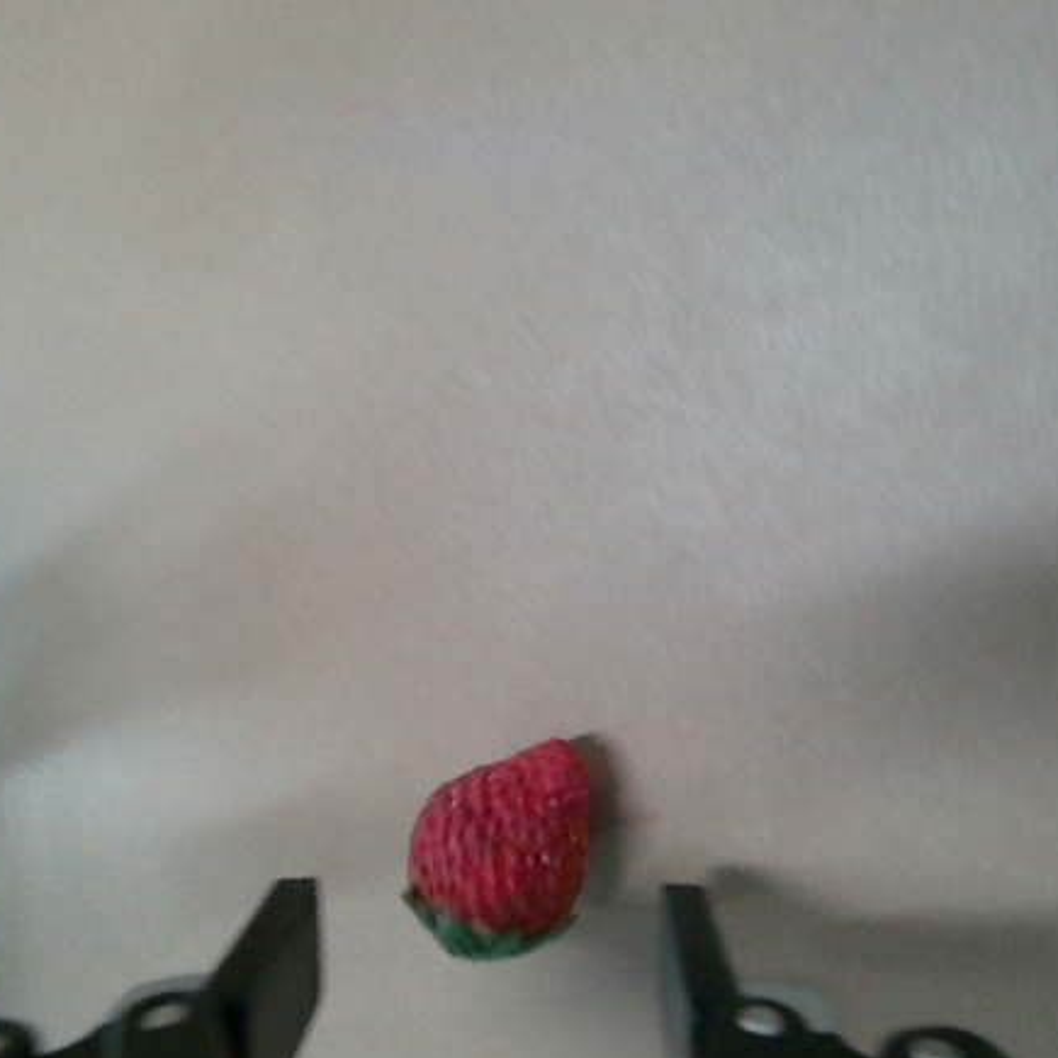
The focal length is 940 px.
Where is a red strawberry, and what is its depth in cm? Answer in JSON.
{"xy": [497, 840], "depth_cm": 15.7}
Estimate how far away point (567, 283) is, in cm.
16.4
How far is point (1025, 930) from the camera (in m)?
0.140
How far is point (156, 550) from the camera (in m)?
0.222
